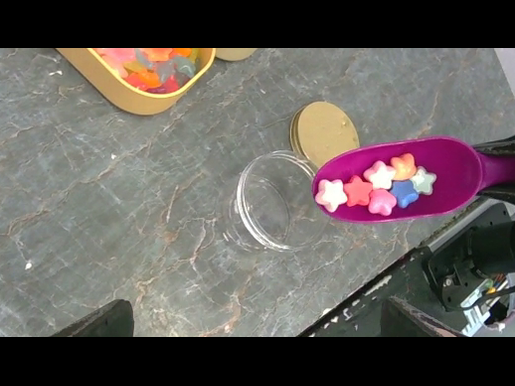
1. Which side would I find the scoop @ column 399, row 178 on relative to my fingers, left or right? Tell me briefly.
Right, as far as I can tell.
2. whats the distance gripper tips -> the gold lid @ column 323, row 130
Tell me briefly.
About 33.7 cm.
